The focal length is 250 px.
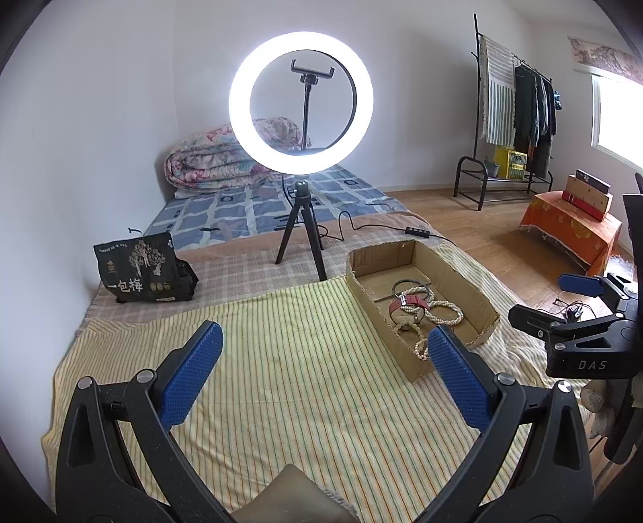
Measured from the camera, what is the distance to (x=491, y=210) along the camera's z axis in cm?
167.7

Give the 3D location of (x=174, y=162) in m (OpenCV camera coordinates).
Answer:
(-0.707, -0.436, 0.973)

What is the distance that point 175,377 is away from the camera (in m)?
0.067

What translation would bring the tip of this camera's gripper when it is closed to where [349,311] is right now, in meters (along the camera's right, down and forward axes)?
(0.047, 0.065, 0.290)

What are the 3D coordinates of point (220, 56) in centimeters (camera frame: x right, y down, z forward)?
(-64.9, -125.0, 109.7)

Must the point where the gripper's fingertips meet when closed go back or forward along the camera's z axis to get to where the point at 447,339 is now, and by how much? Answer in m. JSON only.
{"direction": "back", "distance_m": 0.040}

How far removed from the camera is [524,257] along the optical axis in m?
1.093

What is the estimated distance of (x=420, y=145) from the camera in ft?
5.965

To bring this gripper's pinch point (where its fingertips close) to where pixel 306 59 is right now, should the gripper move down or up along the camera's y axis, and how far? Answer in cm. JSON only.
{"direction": "up", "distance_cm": 35.5}

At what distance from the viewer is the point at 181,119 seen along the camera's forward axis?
124.3 centimetres

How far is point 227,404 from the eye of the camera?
10.69 inches

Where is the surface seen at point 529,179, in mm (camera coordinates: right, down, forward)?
(2156, -775, 1814)

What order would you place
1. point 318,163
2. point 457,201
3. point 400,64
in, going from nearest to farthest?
point 318,163
point 400,64
point 457,201

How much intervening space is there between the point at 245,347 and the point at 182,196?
1.029 m

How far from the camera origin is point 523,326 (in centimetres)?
13.0

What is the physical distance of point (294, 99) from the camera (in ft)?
4.680

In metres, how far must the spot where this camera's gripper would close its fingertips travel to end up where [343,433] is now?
0.215

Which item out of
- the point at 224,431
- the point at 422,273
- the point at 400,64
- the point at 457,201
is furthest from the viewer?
the point at 457,201

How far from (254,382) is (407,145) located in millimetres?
2001

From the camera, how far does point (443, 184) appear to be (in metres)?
2.067

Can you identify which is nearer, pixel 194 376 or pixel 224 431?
pixel 194 376

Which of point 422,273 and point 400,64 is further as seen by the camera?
point 400,64

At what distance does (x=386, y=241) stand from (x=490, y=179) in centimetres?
164.6

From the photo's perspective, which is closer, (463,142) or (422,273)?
(422,273)

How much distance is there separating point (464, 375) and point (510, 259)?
4.645 ft

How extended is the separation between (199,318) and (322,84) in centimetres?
164.7

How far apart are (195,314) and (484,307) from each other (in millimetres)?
509
